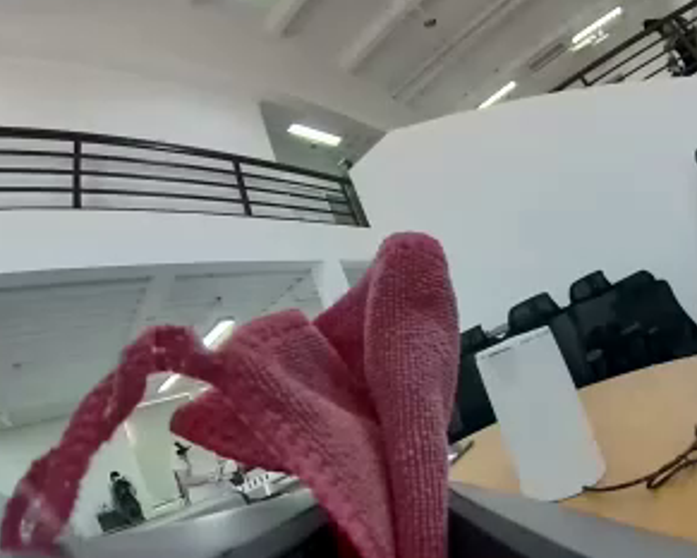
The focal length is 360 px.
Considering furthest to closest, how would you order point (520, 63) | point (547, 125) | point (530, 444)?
point (520, 63) → point (547, 125) → point (530, 444)

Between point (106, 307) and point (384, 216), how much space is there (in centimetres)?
299.5

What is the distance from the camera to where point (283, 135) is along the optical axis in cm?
583.8

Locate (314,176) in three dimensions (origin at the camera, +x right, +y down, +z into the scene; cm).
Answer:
(-41.7, -123.9, 434.3)

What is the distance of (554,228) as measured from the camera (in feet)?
9.56

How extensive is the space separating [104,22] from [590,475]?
5.15 m

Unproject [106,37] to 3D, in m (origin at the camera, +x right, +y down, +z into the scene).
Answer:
(-2.602, -2.541, 3.187)

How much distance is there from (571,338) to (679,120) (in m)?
2.17

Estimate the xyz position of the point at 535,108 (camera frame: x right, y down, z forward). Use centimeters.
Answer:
(170.0, -162.8, 297.1)

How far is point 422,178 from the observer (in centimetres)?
381.2

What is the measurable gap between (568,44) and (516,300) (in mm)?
6703

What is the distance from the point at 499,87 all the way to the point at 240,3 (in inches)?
216.28

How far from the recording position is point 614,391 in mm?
812

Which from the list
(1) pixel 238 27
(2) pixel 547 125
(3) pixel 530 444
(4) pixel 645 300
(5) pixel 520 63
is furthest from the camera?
(5) pixel 520 63

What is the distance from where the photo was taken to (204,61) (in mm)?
3966

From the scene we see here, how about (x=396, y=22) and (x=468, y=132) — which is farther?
(x=396, y=22)

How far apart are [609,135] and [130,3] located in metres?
5.29

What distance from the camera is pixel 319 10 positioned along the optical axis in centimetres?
491.8

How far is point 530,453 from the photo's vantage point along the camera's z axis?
0.49 m

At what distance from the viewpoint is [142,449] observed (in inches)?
226.78

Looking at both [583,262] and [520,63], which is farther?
[520,63]

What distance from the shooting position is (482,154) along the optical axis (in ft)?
10.99
